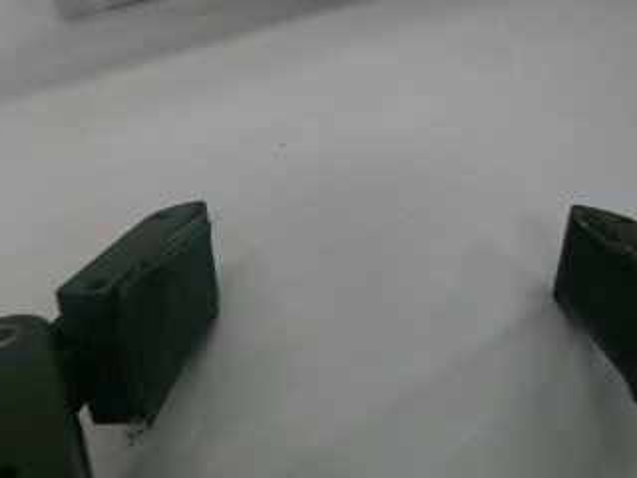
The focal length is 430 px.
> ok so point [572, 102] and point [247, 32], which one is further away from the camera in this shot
Point [247, 32] is further away.
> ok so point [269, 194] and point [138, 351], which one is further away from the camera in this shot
Point [269, 194] is further away.
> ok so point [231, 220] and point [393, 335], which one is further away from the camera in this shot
Point [231, 220] is further away.
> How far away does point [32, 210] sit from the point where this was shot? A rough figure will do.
Maybe 12 cm.
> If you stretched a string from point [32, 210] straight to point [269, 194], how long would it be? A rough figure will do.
Looks like 6 cm.
